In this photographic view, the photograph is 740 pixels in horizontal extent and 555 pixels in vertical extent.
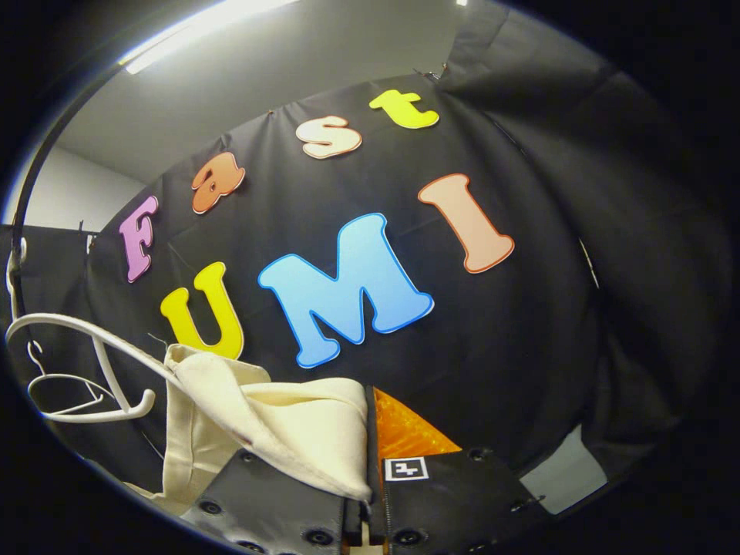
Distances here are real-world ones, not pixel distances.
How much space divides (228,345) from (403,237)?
56.1cm

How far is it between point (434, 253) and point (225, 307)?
56.9cm

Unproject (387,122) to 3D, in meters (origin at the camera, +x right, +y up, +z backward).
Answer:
(0.062, 0.588, -0.675)

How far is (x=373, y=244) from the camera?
0.59 meters

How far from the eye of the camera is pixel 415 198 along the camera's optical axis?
61.4cm

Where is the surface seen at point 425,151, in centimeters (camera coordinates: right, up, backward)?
(16.8, 43.3, -64.5)

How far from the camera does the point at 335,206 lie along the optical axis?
2.025 ft

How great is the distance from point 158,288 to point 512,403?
117.5 cm

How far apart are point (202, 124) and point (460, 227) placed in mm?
1683

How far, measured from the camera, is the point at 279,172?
64.6 centimetres

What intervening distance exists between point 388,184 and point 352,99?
51.5 centimetres

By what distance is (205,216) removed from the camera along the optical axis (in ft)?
2.06

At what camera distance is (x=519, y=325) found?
1.829 ft

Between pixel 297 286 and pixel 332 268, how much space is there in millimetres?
99

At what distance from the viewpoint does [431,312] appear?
56.5 cm

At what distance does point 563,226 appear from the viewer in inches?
21.95

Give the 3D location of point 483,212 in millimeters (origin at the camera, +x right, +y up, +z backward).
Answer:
(310, 202, -602)

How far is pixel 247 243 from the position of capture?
60.8 cm
